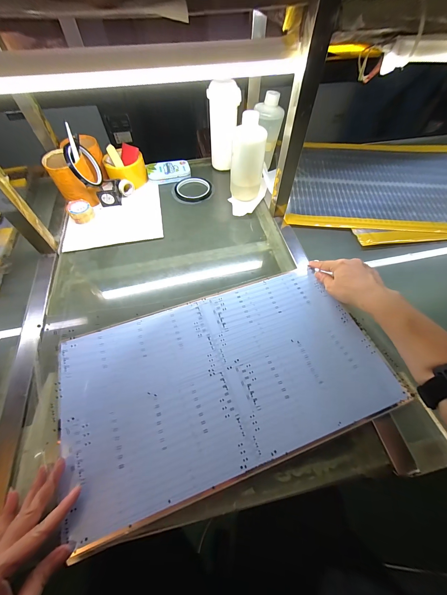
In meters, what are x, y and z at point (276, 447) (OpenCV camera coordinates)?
(0.070, 0.197, 0.307)

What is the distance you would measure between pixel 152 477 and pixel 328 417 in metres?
0.242

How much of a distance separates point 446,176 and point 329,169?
0.328 m

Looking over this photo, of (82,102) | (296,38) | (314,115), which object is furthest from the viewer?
(314,115)

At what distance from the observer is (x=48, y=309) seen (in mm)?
422

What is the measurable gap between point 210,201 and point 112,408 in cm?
47.8

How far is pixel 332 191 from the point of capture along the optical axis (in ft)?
1.984

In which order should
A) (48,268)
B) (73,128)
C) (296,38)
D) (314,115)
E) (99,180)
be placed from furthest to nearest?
(314,115) > (73,128) > (99,180) > (48,268) > (296,38)

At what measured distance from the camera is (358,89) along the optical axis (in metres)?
1.515

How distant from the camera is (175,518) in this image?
0.275 m

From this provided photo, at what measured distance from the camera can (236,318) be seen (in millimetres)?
405

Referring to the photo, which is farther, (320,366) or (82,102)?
(82,102)

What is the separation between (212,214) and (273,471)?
49.2 cm

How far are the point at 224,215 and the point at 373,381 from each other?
1.414ft

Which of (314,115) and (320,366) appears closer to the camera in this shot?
(320,366)

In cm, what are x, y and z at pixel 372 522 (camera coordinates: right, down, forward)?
(26.9, 40.6, 42.2)

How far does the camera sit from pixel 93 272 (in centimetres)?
47.2

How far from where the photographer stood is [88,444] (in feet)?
0.992

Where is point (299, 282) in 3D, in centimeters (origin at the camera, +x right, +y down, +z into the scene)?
(14.3, -2.9, 44.4)

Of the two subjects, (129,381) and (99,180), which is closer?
(129,381)

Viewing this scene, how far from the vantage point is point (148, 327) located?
38.0 centimetres

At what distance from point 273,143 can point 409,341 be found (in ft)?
1.776

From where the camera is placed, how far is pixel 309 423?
0.318 m
